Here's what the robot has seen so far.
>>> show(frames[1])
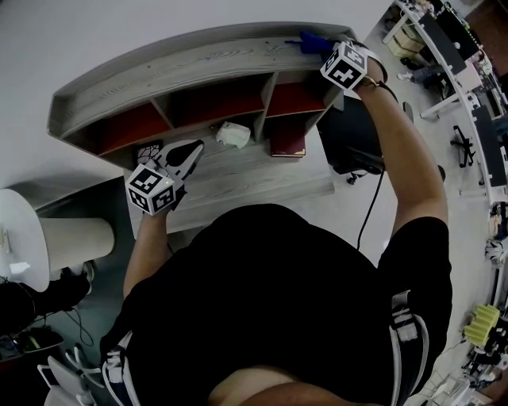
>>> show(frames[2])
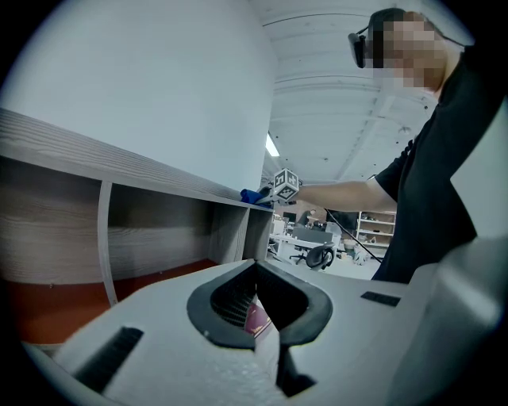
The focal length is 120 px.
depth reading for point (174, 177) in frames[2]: 0.25 m
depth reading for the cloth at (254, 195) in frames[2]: 0.49 m
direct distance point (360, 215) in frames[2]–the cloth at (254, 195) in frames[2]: 5.07 m
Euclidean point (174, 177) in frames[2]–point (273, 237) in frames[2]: 2.62 m
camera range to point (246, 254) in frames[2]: 0.59 m
